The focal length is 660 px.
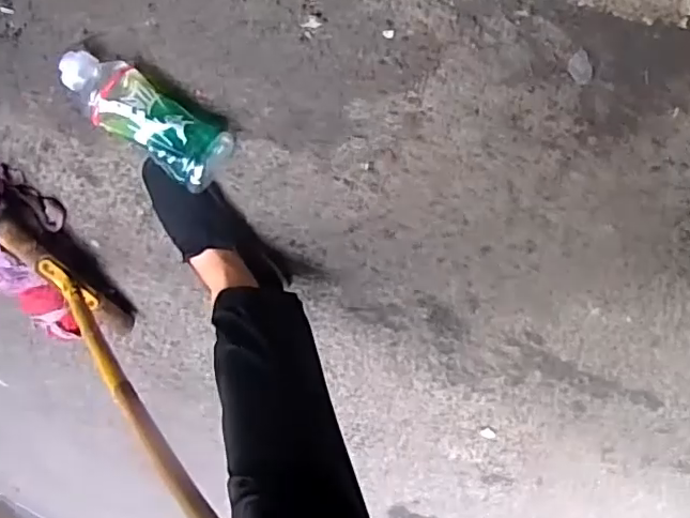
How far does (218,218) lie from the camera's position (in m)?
0.782

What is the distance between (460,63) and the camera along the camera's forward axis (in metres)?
0.553

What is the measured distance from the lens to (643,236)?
0.597m

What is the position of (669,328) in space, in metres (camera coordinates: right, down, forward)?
(0.365, 0.075, 0.672)

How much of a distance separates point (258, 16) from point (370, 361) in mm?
530

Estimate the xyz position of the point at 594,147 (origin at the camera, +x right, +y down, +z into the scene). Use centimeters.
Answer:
(21.5, -10.3, 55.1)

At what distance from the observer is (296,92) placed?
2.156 ft

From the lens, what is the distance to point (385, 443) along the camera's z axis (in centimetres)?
116.2

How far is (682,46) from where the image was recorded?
0.448 metres

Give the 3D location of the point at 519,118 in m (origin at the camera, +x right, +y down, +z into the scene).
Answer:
(0.147, -0.126, 0.565)

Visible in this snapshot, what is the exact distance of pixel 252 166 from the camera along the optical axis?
760mm

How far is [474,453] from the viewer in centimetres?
106.8

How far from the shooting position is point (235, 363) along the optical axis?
0.697 meters
